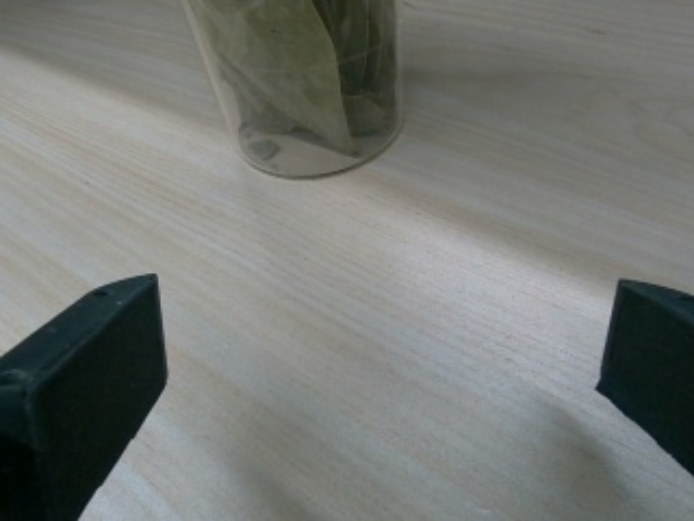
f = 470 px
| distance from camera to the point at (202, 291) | 13.8 centimeters |
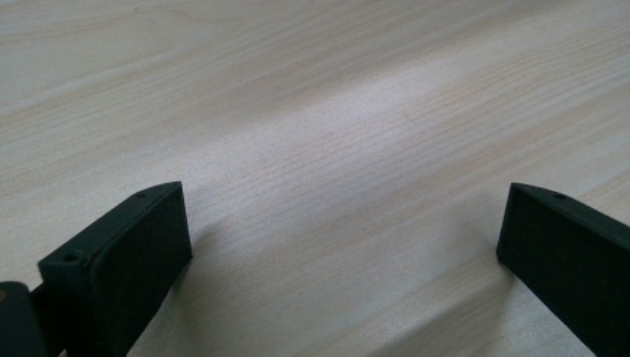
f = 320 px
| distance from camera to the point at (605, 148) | 11.7 centimeters |
